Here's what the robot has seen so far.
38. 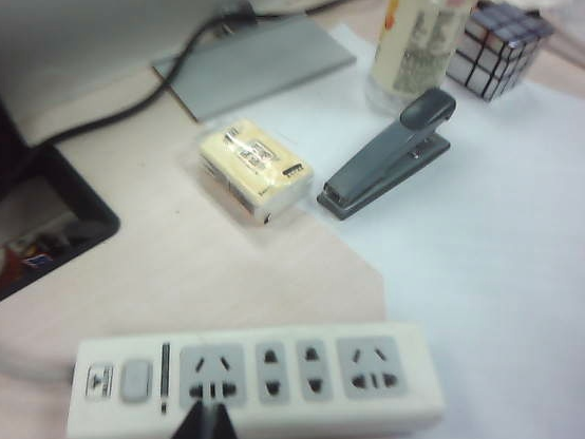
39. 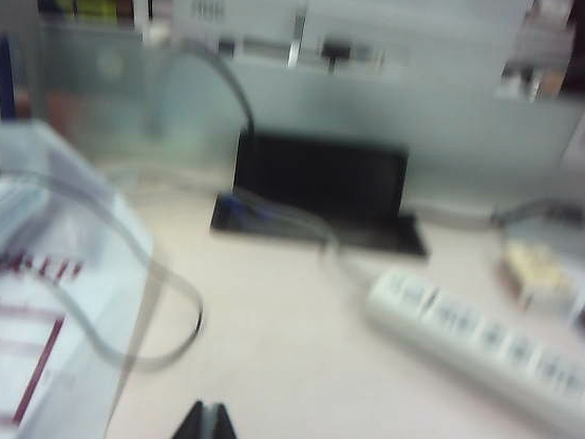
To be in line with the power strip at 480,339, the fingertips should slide 195 millimeters to the right.
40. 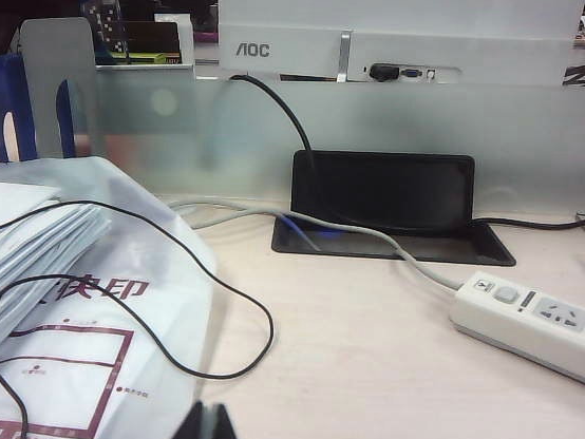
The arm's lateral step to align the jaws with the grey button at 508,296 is 215 millimeters to the right.
